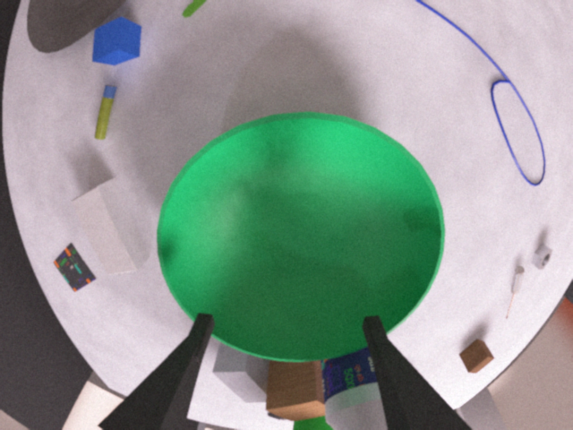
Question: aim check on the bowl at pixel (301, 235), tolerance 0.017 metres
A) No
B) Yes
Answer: A

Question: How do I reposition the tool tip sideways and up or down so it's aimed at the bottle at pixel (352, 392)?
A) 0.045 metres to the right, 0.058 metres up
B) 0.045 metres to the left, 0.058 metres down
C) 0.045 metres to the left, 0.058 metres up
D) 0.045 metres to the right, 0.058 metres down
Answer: D

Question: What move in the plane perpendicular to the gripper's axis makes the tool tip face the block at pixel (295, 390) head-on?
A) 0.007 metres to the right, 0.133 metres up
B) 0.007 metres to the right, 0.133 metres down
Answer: B

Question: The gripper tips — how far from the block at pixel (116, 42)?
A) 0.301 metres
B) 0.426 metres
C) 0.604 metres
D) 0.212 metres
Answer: D

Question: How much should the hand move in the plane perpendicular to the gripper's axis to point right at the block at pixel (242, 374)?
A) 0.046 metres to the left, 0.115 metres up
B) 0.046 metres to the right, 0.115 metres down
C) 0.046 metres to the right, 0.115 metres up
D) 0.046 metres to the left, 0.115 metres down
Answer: D

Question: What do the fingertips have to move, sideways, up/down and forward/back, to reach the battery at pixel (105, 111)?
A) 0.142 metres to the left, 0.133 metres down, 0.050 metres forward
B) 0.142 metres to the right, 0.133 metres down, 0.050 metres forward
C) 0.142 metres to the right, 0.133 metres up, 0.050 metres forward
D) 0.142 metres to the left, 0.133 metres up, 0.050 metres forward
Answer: D

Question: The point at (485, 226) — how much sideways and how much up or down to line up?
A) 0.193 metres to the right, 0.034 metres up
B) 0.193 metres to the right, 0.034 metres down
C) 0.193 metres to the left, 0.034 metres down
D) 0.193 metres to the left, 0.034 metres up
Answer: A

